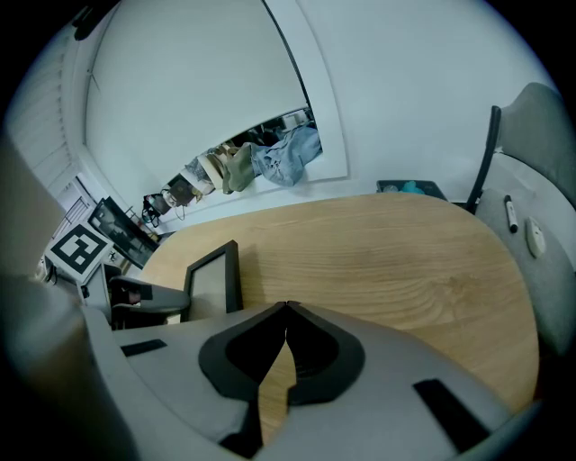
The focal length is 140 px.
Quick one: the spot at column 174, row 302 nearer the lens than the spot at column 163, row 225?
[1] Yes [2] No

1

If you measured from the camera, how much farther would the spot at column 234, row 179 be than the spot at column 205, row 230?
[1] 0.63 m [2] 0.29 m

2

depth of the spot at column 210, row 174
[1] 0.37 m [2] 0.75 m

2

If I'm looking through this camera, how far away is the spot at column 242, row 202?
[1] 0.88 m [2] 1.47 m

1

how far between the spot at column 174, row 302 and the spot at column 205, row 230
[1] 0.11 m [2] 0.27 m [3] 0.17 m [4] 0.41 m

2

